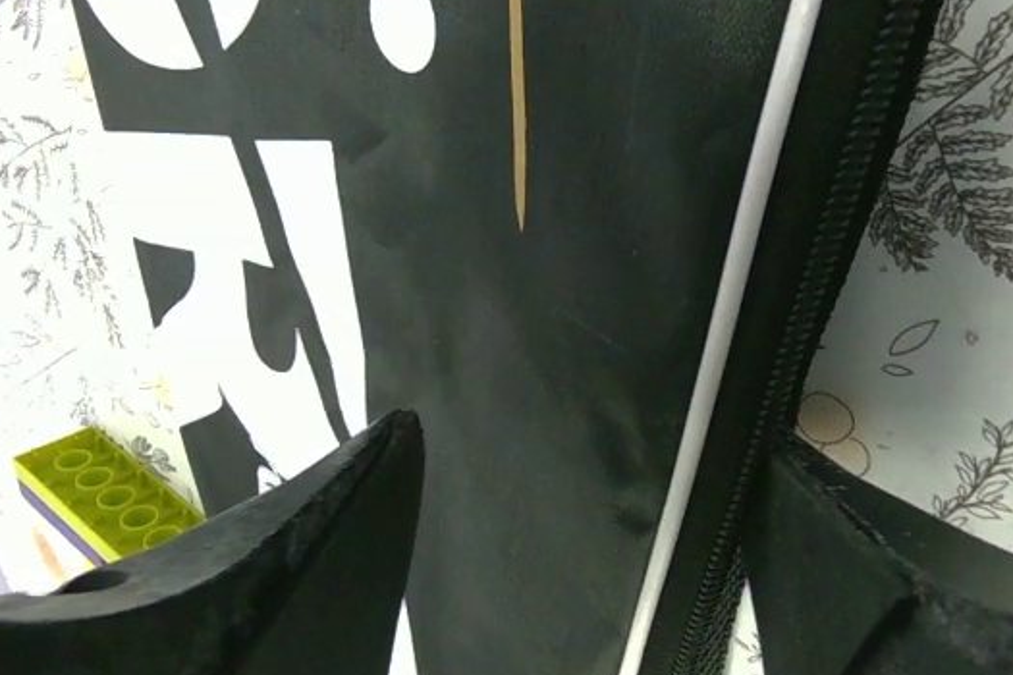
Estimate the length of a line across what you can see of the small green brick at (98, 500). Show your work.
Real size ≈ 3.7 cm
Endpoints: (72, 530), (136, 459)
Apparent size = √((136 - 72)² + (530 - 459)²) = 96 px
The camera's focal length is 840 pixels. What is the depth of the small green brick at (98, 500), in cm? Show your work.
Depth = focal length × real size / apparent size = 840 × 3.7 / 96 = 32.4 cm
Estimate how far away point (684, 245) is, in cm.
13.8
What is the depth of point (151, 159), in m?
0.249
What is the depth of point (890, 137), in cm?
11.8
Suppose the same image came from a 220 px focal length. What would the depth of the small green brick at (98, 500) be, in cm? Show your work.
Depth = focal length × real size / apparent size = 220 × 3.7 / 96 = 8.5 cm
